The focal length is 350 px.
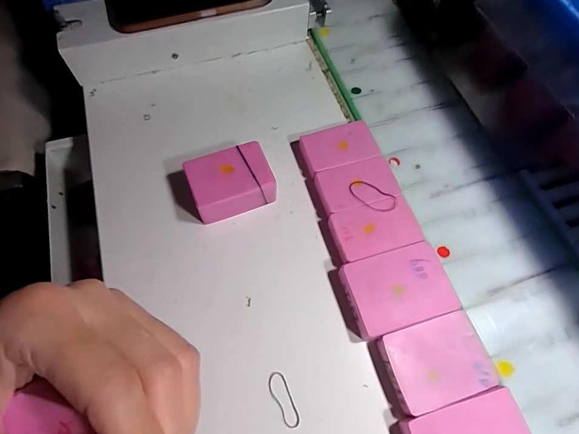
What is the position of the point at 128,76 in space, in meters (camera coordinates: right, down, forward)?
(-0.174, -0.152, 0.383)

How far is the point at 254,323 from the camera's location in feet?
0.912

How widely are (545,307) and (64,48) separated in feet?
1.585

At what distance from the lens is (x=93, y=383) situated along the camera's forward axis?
10.2cm

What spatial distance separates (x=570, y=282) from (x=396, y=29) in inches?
12.67

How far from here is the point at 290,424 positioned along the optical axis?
24.8 centimetres

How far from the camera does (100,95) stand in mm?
373

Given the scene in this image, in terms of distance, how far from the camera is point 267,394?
25.5cm

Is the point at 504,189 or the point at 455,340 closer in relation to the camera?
the point at 455,340

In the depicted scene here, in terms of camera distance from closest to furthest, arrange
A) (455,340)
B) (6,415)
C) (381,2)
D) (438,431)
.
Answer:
1. (6,415)
2. (438,431)
3. (455,340)
4. (381,2)

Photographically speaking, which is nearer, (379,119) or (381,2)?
(379,119)

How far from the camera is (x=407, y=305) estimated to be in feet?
0.883

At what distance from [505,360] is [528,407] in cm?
3.3

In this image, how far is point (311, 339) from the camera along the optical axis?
0.894 feet

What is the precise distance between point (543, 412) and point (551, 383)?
22 millimetres

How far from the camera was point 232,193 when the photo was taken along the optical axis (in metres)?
0.289

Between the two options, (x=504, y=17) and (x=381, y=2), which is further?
(x=381, y=2)

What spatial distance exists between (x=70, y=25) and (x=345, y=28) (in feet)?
0.964

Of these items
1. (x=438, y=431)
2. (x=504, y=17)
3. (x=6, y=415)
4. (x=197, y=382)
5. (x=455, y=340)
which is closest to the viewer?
(x=6, y=415)

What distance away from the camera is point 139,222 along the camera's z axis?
1.008 feet

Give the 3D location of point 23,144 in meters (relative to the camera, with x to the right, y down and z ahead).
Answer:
(-0.330, -0.090, 0.441)

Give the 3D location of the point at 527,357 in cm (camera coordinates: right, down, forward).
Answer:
(18.0, 10.6, 26.8)

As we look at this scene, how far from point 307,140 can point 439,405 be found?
23.7 cm
